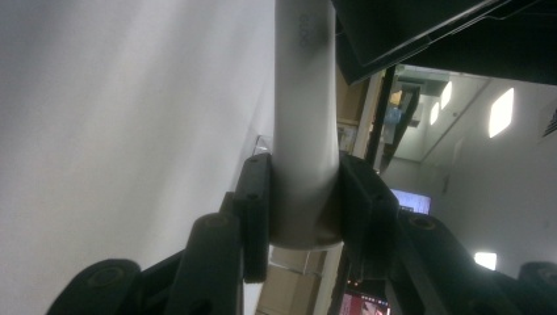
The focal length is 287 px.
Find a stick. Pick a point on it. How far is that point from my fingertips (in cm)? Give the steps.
Where the fingertips would meet: pixel (300, 174), depth ≈ 11.2 cm
Stick: pixel (305, 98), depth ≈ 7.9 cm
Ahead = object depth - fingertip depth = 7.9 - 11.2 = -3.3 cm
Right of the fingertips ≈ -0.1 cm
Down from the fingertips ≈ -2.3 cm
Distance = √(ahead² + right² + down²) = √((-3.3)² + (-0.1)² + (-2.3)²) = 4.0 cm
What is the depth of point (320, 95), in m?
0.08
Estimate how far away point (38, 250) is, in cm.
11.7
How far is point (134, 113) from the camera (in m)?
0.15
